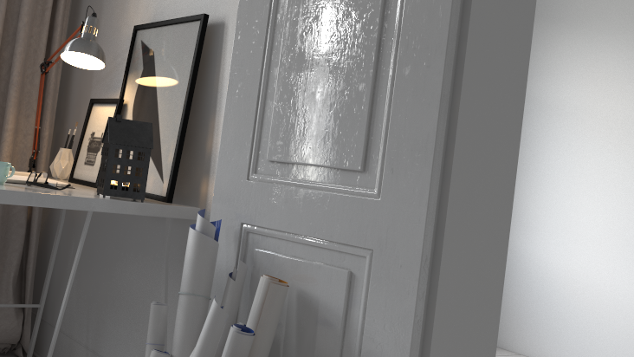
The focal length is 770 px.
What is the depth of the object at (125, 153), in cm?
231.3
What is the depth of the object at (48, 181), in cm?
235.3
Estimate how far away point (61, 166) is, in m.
3.082
